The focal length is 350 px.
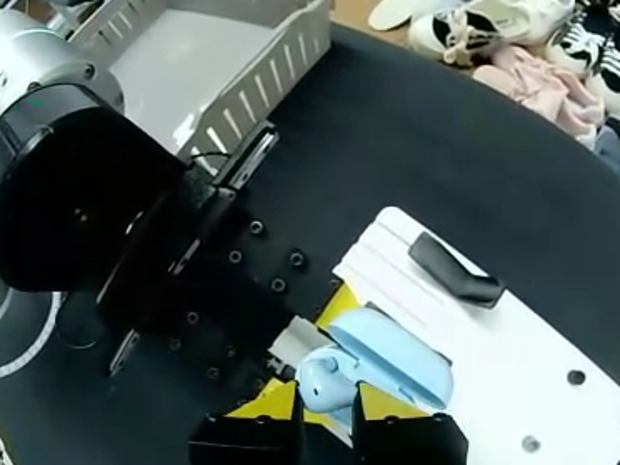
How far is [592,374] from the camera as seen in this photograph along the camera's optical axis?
0.621 ft

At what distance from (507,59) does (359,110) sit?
0.438 m

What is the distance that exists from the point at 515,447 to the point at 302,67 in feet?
1.253

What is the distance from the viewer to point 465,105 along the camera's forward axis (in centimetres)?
29.0

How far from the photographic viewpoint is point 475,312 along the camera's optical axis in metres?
0.227

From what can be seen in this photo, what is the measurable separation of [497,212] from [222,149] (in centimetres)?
23.5

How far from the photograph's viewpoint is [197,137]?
0.251 m

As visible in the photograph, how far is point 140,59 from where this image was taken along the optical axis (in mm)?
414

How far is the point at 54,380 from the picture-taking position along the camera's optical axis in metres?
0.286

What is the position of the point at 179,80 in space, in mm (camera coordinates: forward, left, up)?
(377, 159, 184)

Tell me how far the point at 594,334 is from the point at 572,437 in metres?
0.085

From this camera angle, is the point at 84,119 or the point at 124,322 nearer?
the point at 84,119

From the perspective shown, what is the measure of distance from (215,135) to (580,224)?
0.316m

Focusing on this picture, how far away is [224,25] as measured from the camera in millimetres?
396

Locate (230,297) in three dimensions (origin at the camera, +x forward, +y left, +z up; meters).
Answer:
(0.133, 0.031, -0.025)

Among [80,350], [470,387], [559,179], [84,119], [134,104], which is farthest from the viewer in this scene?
[134,104]

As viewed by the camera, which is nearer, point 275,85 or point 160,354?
point 160,354

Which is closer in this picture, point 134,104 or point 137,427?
point 137,427

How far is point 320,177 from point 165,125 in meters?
0.195

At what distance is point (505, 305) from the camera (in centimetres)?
22.4

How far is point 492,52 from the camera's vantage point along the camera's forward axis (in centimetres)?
54.2

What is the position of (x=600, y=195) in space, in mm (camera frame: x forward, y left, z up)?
(237, -261, 38)

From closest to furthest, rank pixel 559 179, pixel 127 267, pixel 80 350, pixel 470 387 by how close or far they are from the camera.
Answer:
pixel 127 267 < pixel 470 387 < pixel 559 179 < pixel 80 350
